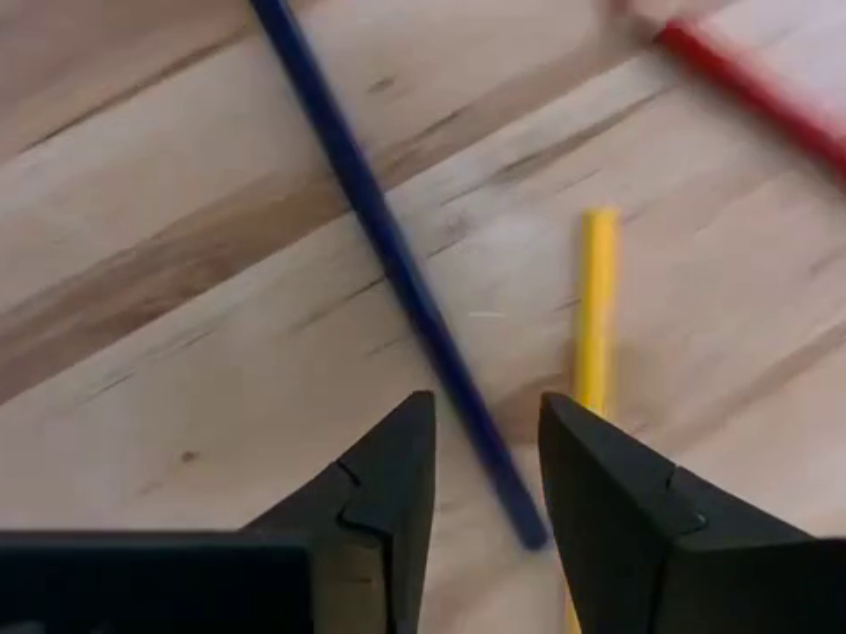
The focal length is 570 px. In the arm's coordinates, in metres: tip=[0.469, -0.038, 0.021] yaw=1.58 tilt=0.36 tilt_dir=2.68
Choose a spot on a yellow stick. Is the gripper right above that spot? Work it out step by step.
Yellow stick: pixel (600, 265)
Going straight down, the gripper lands at: (465, 396)
Error right in the image ≈ 0.033 m
Error up in the image ≈ 0.032 m
Image right, in the arm's axes = (cos(yaw), sin(yaw)) = (cos(1.58), sin(1.58)) = (-0.009, 1.000)
Image up, in the arm's axes = (-sin(yaw), cos(yaw)) = (-1.000, -0.009)
Move = error right × image right + error up × image up = 0.033 × (-0.009, 1.000) + 0.032 × (-1.000, -0.009) = (-0.032, 0.033) m
Target = tip + move = (0.469, -0.038) + (-0.032, 0.033) = (0.437, -0.005) m
Length of the move = √((-0.032)² + 0.033²) = 0.046 m
Lined up (within 0.02 m)? 0.046 ≥ 0.02, so no
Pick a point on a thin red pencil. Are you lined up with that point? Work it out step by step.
Thin red pencil: pixel (677, 34)
Going straight down, the gripper lands at: (465, 396)
Error right in the image ≈ 0.054 m
Error up in the image ≈ 0.090 m
Image right, in the arm's axes = (cos(yaw), sin(yaw)) = (cos(1.58), sin(1.58)) = (-0.009, 1.000)
Image up, in the arm's axes = (-sin(yaw), cos(yaw)) = (-1.000, -0.009)
Move = error right × image right + error up × image up = 0.054 × (-0.009, 1.000) + 0.090 × (-1.000, -0.009) = (-0.090, 0.053) m
Target = tip + move = (0.469, -0.038) + (-0.090, 0.053) = (0.379, 0.015) m
Length of the move = √((-0.090)² + 0.053²) = 0.104 m
Lined up (within 0.02 m)? 0.104 ≥ 0.02, so no
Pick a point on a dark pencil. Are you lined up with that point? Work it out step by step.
Dark pencil: pixel (367, 212)
Going straight down, the gripper lands at: (465, 396)
Error right in the image ≈ -0.024 m
Error up in the image ≈ 0.044 m
Image right, in the arm's axes = (cos(yaw), sin(yaw)) = (cos(1.58), sin(1.58)) = (-0.009, 1.000)
Image up, in the arm's axes = (-sin(yaw), cos(yaw)) = (-1.000, -0.009)
Move = error right × image right + error up × image up = -0.024 × (-0.009, 1.000) + 0.044 × (-1.000, -0.009) = (-0.044, -0.024) m
Target = tip + move = (0.469, -0.038) + (-0.044, -0.024) = (0.425, -0.062) m
Length of the move = √((-0.044)² + (-0.024)²) = 0.050 m
Lined up (within 0.02 m)? 0.050 ≥ 0.02, so no
